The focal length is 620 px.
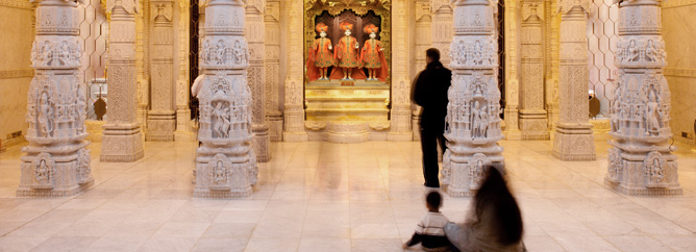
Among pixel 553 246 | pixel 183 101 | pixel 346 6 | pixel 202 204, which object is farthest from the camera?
pixel 346 6

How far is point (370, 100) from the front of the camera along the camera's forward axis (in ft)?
50.6

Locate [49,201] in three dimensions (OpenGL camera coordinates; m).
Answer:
(-3.70, -0.94, -7.65)

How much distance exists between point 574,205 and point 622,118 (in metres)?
1.59

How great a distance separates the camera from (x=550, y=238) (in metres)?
5.98

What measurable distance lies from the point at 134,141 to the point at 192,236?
219 inches

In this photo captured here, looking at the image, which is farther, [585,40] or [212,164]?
[585,40]

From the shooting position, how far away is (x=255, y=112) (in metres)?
10.6

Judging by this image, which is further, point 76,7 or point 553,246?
point 76,7

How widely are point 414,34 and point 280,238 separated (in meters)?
9.28

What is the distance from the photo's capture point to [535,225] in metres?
6.48

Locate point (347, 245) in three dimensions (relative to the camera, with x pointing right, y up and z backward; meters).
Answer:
(0.00, -1.12, -5.82)

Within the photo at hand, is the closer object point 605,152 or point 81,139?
point 81,139

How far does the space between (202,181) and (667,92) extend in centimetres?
609

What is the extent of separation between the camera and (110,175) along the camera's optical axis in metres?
9.55

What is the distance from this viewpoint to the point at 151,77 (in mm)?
14125

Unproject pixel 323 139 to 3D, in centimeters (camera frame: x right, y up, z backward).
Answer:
(-56, -30, -1422)

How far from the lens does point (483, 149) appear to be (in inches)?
313

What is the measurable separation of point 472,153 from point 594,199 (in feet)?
5.27

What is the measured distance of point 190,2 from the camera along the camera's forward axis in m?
14.0

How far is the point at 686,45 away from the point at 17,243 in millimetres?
12617

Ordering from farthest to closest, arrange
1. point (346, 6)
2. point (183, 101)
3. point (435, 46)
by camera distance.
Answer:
point (346, 6) → point (183, 101) → point (435, 46)

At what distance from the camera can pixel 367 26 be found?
55.1 ft
